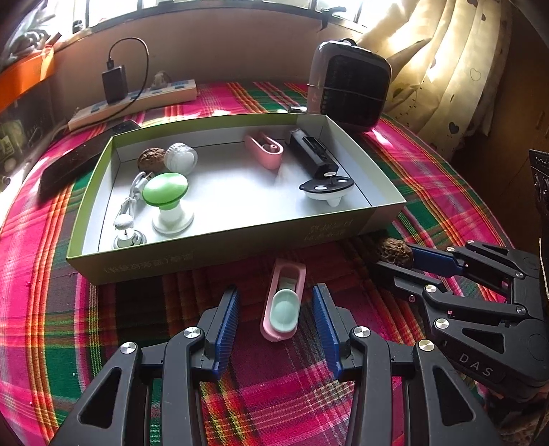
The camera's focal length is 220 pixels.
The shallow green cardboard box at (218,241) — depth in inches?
Close to 4.5 inches.
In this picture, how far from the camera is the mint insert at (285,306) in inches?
I'd estimate 4.1 inches.
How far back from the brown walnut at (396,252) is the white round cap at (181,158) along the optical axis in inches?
Looks like 1.6 inches.
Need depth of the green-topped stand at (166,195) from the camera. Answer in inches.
About 5.1 inches from the camera.
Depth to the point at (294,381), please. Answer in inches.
The point at (294,381) sits about 3.8 inches away.
